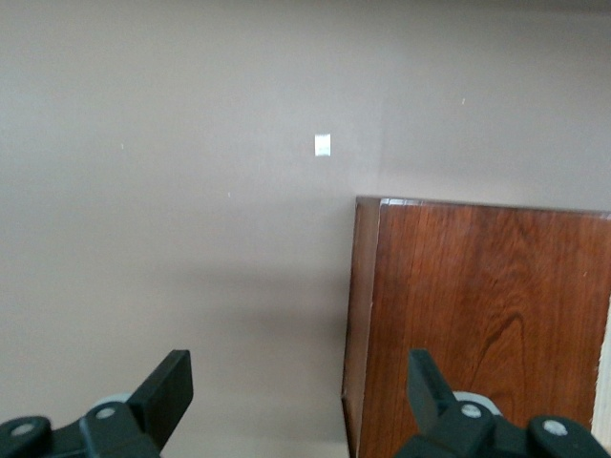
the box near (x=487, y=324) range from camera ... 39.4 centimetres.
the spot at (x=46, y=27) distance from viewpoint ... 55.6 centimetres.
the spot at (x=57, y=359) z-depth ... 61.2 centimetres.
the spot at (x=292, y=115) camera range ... 57.1 centimetres.
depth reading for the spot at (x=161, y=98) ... 56.7 centimetres.
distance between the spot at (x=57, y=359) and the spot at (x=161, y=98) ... 46.2 centimetres.
